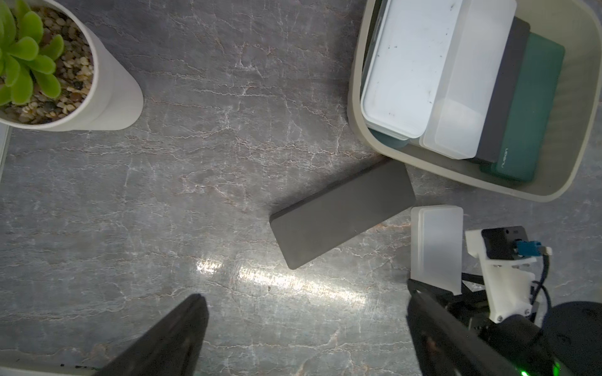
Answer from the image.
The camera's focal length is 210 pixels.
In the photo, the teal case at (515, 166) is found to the right of the gripper.
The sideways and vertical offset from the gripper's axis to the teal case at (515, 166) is 32.2 cm right and 3.2 cm down.
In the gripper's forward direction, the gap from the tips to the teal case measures 23.3 cm.
